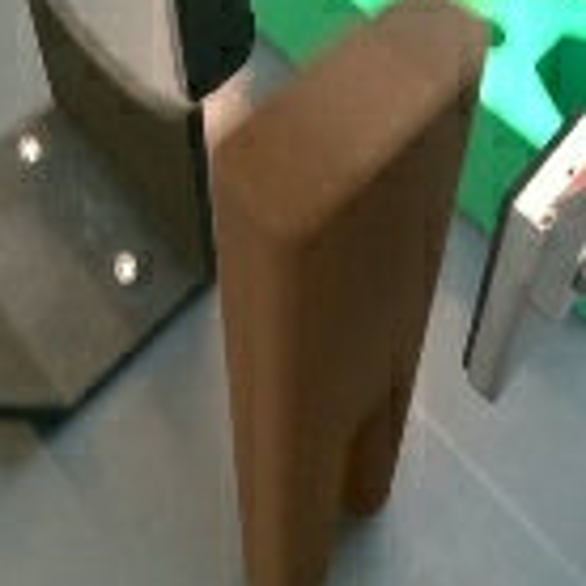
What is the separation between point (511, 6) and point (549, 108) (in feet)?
0.177

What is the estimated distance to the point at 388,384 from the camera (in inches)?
7.11

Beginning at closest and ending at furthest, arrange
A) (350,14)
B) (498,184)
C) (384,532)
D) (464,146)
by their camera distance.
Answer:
(464,146) < (384,532) < (498,184) < (350,14)

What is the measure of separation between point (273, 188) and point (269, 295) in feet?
0.049

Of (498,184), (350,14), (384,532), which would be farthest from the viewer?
(350,14)

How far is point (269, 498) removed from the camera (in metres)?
0.170

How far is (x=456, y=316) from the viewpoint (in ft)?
0.942

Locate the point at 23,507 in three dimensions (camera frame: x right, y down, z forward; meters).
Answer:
(-0.099, 0.060, 0.245)

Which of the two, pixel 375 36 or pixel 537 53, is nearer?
pixel 375 36

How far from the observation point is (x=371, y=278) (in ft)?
0.445

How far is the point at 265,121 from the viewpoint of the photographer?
0.394ft

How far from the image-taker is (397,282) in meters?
0.148

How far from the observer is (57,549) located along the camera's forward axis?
0.237 meters

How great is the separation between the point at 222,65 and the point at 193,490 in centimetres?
13.1

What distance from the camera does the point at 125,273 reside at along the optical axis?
28.1 centimetres

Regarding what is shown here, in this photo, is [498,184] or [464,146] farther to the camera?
[498,184]

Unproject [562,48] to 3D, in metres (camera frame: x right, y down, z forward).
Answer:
(0.125, -0.085, 0.304)

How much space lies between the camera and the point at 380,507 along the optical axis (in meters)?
0.244

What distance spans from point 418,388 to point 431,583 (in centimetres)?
6.1

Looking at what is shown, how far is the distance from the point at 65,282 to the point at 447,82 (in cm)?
20.5

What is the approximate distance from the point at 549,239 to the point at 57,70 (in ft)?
0.881

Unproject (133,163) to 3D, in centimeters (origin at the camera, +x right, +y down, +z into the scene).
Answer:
(-7.0, -4.3, 29.4)

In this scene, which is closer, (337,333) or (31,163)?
(337,333)
